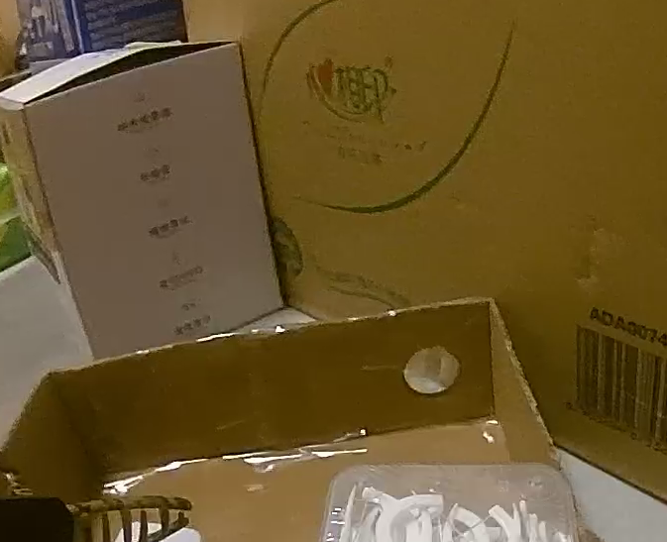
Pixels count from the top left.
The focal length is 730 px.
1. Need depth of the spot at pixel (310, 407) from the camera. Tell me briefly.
From the lens, the spot at pixel (310, 407) is about 0.341 metres away.
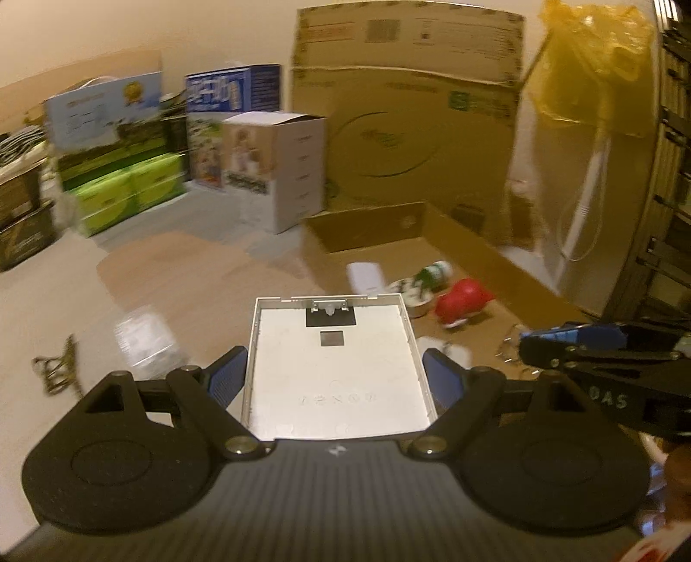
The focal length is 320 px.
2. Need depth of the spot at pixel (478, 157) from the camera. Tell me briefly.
From the lens, the spot at pixel (478, 157) is about 0.418 metres away.
